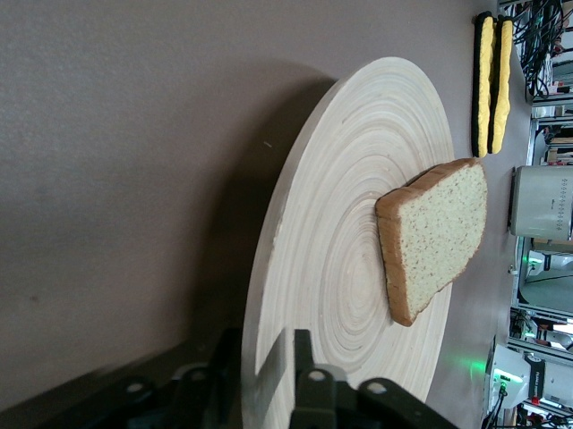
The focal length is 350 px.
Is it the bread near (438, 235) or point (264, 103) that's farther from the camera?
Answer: the bread near (438, 235)
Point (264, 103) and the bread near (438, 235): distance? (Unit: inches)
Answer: approx. 7.7 inches
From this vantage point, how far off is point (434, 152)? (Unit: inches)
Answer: approx. 11.7 inches
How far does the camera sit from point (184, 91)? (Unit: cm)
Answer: approx. 13.1 centimetres
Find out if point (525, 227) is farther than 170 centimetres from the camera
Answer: no
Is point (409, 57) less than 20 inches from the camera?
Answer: yes
